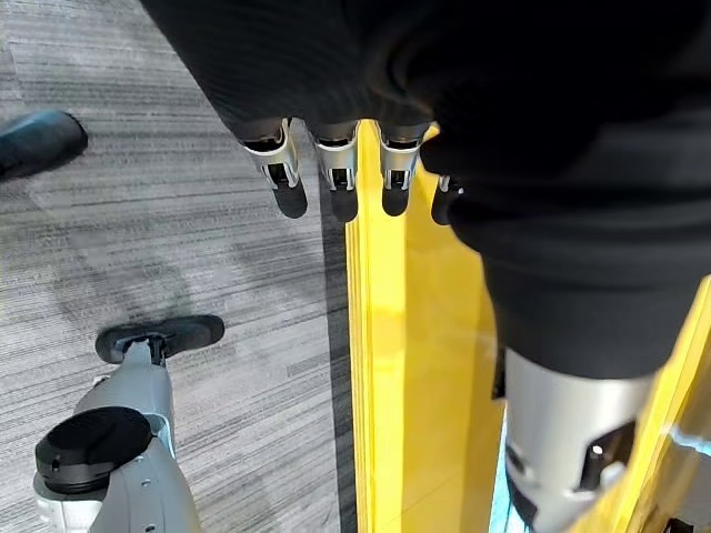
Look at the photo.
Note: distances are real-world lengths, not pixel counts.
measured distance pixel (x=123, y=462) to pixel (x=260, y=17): 12.8 inches
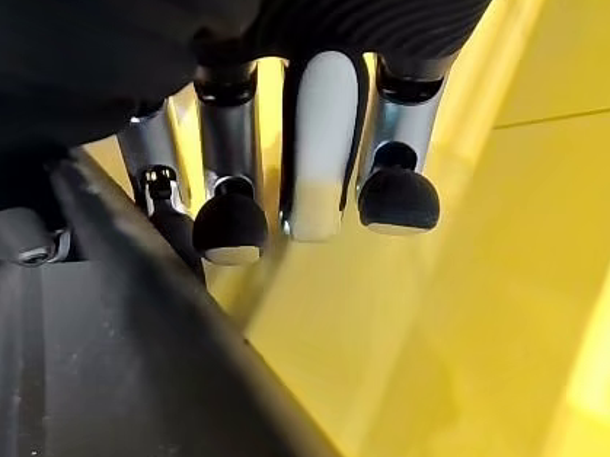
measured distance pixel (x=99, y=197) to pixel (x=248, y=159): 1.8 inches
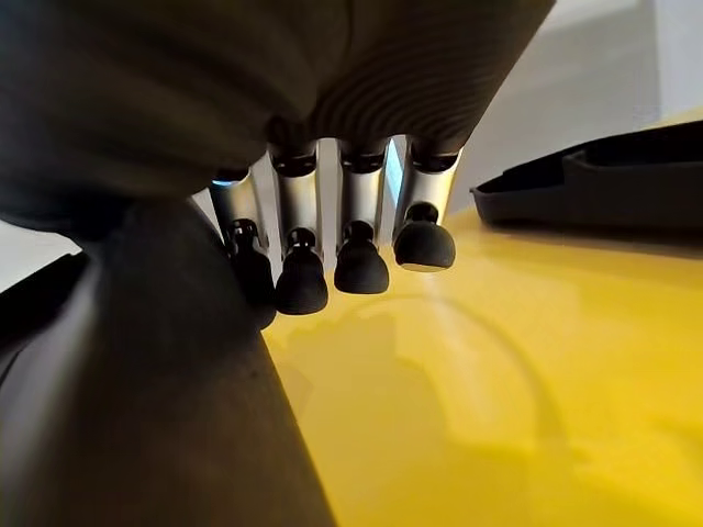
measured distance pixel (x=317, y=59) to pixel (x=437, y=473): 5.9 inches
